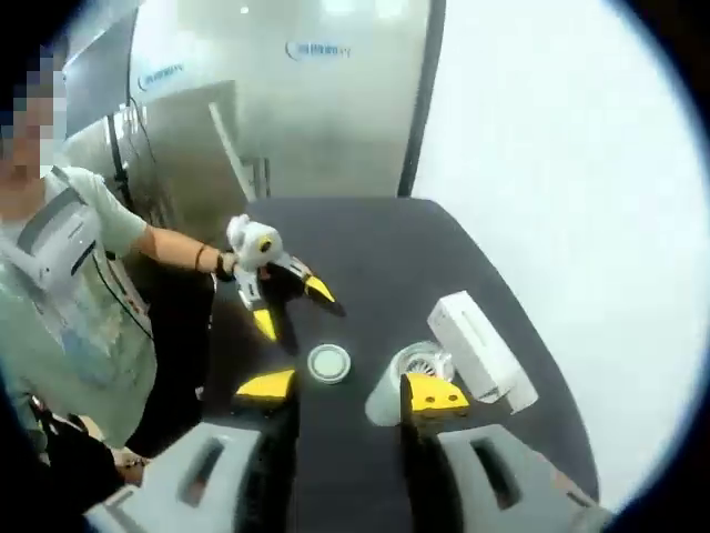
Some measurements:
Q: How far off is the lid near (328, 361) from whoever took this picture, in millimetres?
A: 330 mm.
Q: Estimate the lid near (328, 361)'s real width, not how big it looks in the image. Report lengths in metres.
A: 0.063 m.
